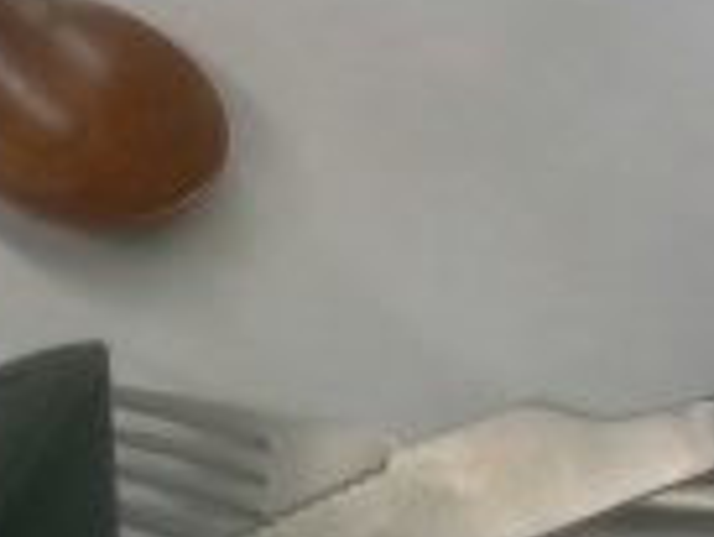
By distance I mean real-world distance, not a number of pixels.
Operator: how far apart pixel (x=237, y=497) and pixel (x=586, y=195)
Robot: 3 inches
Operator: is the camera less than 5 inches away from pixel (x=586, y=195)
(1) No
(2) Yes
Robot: 1
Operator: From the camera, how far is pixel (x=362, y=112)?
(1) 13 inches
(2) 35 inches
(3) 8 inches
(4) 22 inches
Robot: 3
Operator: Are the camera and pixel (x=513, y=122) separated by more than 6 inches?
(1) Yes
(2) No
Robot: 1
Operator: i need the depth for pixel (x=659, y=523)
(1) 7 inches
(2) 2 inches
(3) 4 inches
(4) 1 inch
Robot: 1
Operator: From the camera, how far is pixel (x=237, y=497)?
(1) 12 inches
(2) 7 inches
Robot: 2
